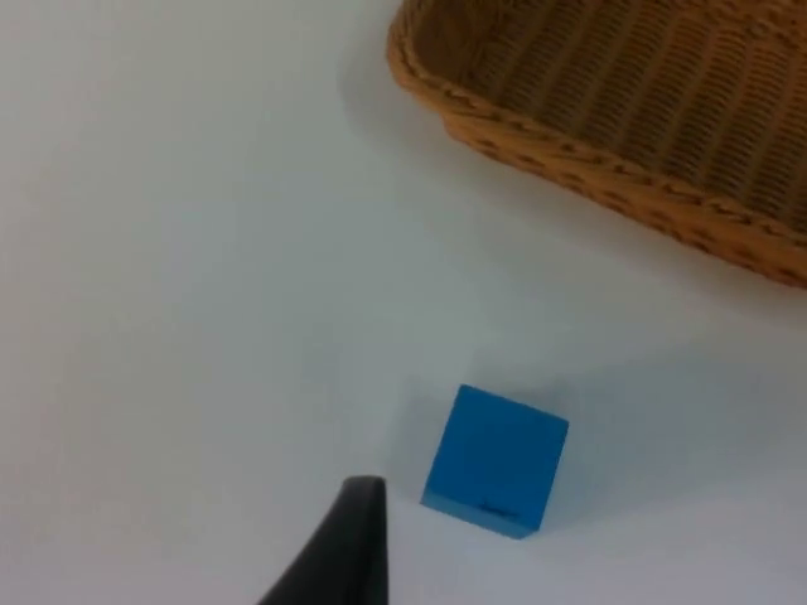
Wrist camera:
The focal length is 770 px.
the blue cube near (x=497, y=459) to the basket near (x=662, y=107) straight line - 23.3 centimetres
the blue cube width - 4.8 centimetres
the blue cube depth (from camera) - 32.2 centimetres
